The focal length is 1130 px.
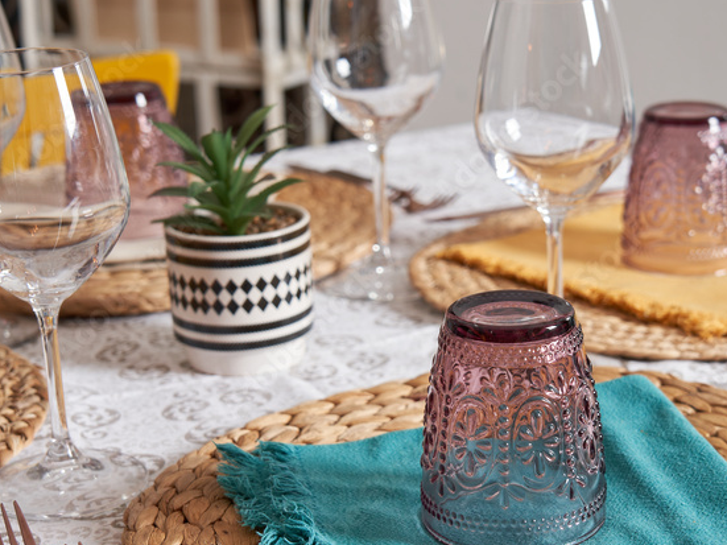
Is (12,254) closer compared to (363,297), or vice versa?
(12,254)

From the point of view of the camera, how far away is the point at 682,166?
3.11 feet

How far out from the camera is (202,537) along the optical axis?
596 millimetres

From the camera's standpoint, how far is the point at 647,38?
252 cm

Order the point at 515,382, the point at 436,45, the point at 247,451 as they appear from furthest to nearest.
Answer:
the point at 436,45
the point at 247,451
the point at 515,382

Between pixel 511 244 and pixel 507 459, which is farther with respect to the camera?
pixel 511 244

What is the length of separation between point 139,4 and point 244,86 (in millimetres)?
297

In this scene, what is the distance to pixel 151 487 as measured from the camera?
2.15ft

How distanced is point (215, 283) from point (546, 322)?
1.13ft

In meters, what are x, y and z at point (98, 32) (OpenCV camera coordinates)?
(-0.62, -0.56, 2.73)

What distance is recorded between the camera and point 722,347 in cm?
84

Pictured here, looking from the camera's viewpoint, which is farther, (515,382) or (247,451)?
(247,451)

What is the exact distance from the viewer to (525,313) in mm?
573

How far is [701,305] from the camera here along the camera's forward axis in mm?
892

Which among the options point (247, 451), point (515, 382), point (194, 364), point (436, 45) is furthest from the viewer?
point (436, 45)

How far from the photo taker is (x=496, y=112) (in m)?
0.81

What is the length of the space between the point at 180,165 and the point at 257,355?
15cm

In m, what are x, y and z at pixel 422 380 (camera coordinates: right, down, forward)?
(0.04, 0.08, 0.79)

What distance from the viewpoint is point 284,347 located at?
2.80 ft

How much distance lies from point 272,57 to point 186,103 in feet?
1.35

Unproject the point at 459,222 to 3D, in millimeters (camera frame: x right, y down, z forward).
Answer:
(102, -52, 1187)

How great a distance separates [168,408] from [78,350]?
0.15m

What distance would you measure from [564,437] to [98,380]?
0.43 m
